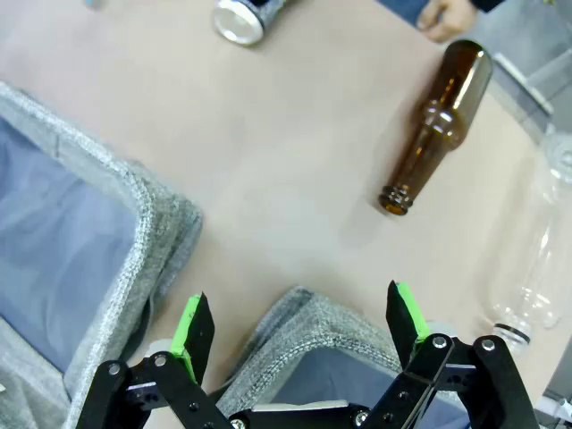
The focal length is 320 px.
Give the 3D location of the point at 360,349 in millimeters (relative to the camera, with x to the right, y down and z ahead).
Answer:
(35, 61, 145)

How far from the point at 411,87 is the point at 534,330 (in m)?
0.300

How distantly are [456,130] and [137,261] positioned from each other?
9.65 inches

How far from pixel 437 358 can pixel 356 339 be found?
0.063 metres

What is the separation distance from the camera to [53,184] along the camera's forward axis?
230 mm

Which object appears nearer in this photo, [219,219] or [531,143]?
[219,219]

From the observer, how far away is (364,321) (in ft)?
0.830

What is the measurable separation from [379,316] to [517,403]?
0.640ft

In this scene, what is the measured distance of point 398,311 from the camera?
0.125m

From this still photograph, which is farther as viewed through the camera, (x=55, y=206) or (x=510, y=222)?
(x=510, y=222)

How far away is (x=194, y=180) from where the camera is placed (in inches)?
9.83

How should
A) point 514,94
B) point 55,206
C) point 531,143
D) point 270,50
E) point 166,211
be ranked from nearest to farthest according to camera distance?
point 166,211, point 55,206, point 270,50, point 531,143, point 514,94

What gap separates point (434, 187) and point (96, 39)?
0.357 metres

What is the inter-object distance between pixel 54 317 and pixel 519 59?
153.1 cm

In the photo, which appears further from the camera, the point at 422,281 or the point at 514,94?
the point at 514,94

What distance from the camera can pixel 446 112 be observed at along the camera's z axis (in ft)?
0.770

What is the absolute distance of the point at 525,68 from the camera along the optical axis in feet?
3.158

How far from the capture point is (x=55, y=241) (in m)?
0.227

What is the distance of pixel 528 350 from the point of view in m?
0.276

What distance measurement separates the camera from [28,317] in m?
0.216

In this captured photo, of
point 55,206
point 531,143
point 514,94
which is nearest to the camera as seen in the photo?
point 55,206

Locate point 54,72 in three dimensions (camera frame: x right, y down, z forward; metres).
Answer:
(-0.231, -0.147, 0.241)

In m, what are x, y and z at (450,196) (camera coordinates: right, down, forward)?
(0.151, -0.023, 0.276)
